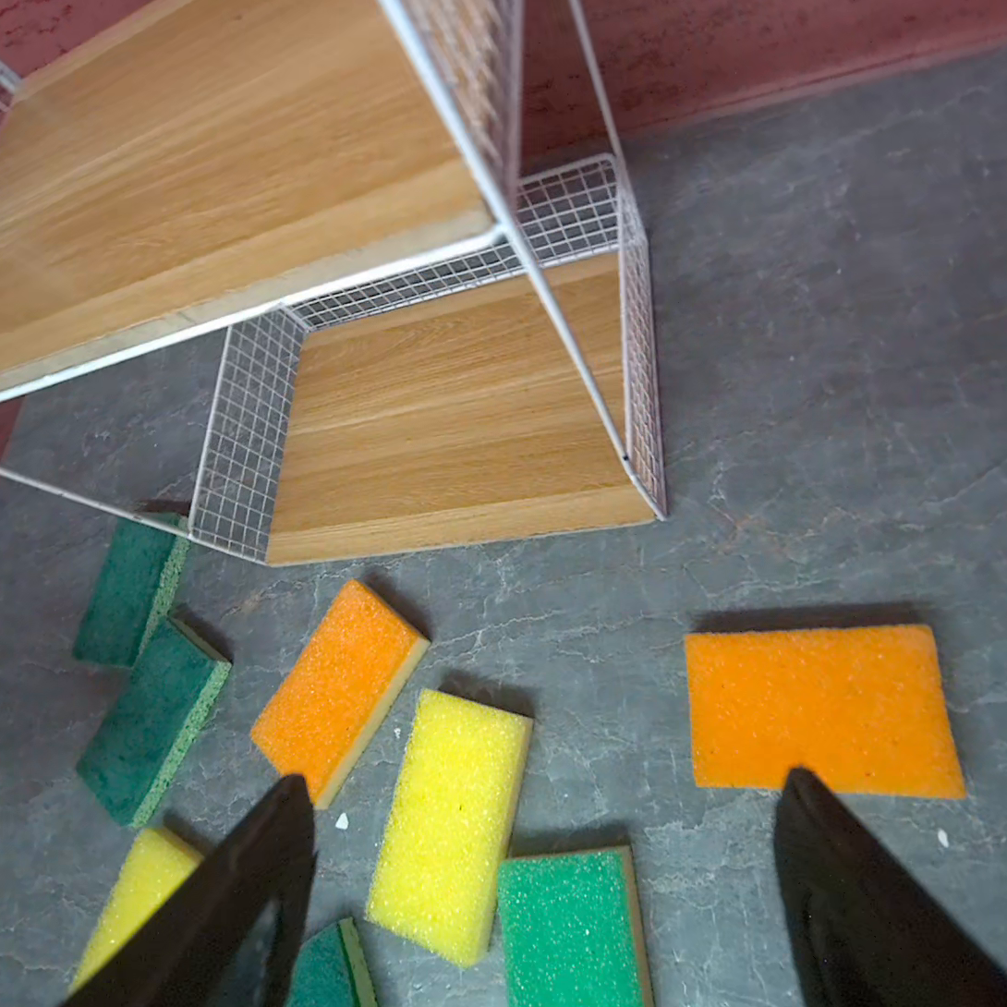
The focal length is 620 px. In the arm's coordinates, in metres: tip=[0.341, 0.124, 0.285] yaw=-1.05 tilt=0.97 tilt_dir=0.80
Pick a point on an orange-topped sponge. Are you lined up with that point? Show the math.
Orange-topped sponge: at (832, 701)
Spot straight below the gripper: (719, 788)
Error right in the image ~ 0.057 m
Error up in the image ~ 0.035 m
Image right, in the arm's axes = (cos(yaw), sin(yaw)) = (cos(-1.05), sin(-1.05)) = (0.498, -0.867)
Image up, in the arm's axes = (-sin(yaw), cos(yaw)) = (0.867, 0.498)
Move = error right * image right + error up * image up = 0.057 * (0.498, -0.867) + 0.035 * (0.867, 0.498) = (0.059, -0.032) m
Target = tip + move = (0.341, 0.124) + (0.059, -0.032) = (0.400, 0.092) m
Distance to move = sqrt(0.059**2 + (-0.032)**2) = 0.067 m
Lined up (within 0.02 m)? 0.067 >= 0.02, so no
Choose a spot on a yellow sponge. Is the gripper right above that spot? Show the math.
Yellow sponge: at (431, 902)
Spot straight below the gripper: (719, 788)
Error right in the image ~ -0.155 m
Error up in the image ~ -0.049 m
Image right, in the arm's axes = (cos(yaw), sin(yaw)) = (cos(-1.05), sin(-1.05)) = (0.498, -0.867)
Image up, in the arm's axes = (-sin(yaw), cos(yaw)) = (0.867, 0.498)
Move = error right * image right + error up * image up = -0.155 * (0.498, -0.867) + (-0.049) * (0.867, 0.498) = (-0.120, 0.110) m
Target = tip + move = (0.341, 0.124) + (-0.120, 0.110) = (0.221, 0.234) m
Distance to move = sqrt((-0.120)**2 + 0.110**2) = 0.163 m
Lined up (within 0.02 m)? 0.163 >= 0.02, so no
